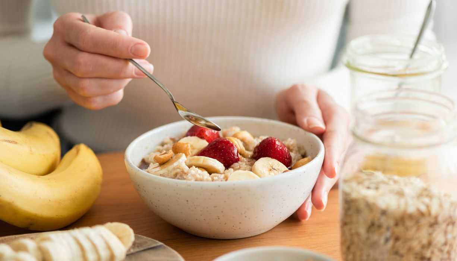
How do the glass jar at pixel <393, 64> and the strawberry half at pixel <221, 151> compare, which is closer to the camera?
The strawberry half
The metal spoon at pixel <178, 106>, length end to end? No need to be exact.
0.15 m
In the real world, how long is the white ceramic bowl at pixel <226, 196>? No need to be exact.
0.13 m
